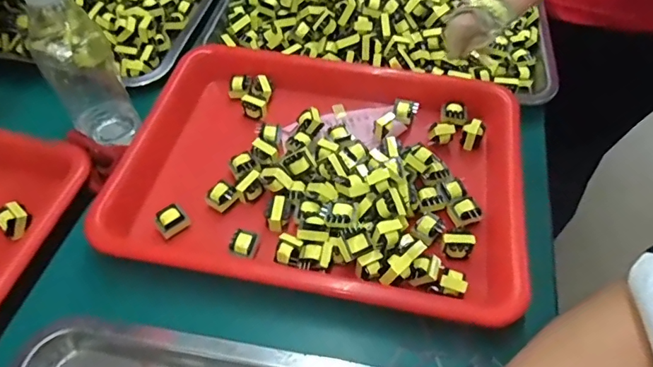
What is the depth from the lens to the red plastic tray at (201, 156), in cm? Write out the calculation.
Edge pixels: (89, 209), (532, 291)
True span across the view ≈ 41.2 cm
Apparent span = sqrt((532 - 89)^2 + (291 - 209)^2) = 451 px
Focal length ≈ 480 px
Depth = focal length * true span / apparent span = 480 * 41.2 / 451 = 43.8 cm
